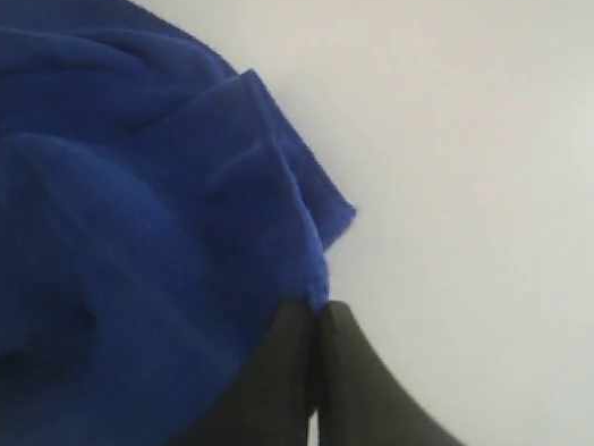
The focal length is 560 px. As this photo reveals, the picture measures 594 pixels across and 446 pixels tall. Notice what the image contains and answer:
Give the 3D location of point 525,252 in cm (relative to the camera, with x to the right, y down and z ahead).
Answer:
(13.2, 1.7, 32.1)

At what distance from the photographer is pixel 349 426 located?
0.243 feet

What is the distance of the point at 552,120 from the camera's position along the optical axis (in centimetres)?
32.5

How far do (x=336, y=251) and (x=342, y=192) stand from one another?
0.113ft

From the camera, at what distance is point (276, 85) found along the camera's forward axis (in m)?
0.328

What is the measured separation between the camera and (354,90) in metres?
0.327

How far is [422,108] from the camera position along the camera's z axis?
1.070 feet

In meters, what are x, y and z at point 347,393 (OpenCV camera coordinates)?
(0.007, 0.024, 0.082)

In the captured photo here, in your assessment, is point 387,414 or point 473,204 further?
point 473,204

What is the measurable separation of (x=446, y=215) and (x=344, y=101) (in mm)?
89

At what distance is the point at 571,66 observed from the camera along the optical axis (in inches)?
12.85

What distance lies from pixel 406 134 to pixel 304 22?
0.298ft

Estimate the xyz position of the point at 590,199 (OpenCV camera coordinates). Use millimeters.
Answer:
(170, -14, 323)

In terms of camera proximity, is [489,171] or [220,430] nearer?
[220,430]

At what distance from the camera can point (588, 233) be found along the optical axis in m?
0.322

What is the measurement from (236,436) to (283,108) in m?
0.273

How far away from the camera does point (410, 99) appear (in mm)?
327

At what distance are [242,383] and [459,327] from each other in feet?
0.843

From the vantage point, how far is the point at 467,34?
0.328m

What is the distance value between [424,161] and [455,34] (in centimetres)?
7.9

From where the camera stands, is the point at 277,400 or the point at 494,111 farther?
the point at 494,111
